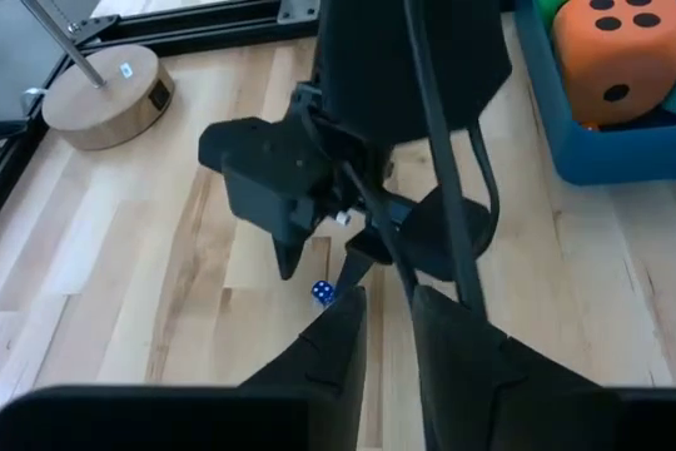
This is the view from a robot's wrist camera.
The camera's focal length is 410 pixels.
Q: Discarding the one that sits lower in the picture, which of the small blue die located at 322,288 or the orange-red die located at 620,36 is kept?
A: the orange-red die
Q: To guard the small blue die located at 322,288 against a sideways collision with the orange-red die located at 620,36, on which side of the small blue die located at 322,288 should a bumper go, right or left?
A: right
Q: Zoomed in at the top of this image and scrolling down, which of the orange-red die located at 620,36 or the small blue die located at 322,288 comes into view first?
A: the orange-red die
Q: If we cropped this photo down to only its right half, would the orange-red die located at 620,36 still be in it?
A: yes
